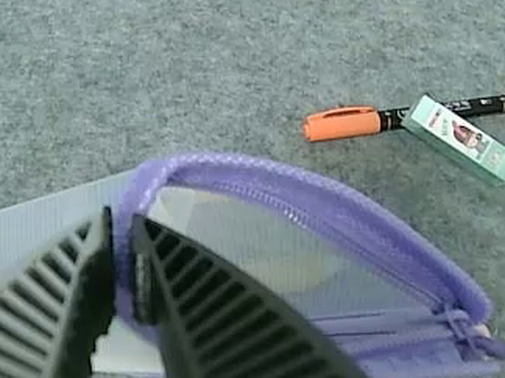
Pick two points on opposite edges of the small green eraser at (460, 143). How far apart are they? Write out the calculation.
Physical size ≈ 1.7 cm
Edge pixels: (451, 158), (472, 125)
Size in the image = √((472 − 451)² + (158 − 125)²) = 39 px
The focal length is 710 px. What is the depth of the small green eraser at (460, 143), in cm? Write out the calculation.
Distance = focal length × physical size / size in the image = 710 × 1.7 / 39 = 30.9 cm
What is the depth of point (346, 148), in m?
0.318
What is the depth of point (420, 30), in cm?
34.0
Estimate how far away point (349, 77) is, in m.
0.331
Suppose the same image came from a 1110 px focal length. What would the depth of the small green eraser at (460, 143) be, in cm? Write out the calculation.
Distance = focal length × physical size / size in the image = 1110 × 1.7 / 39 = 48.4 cm
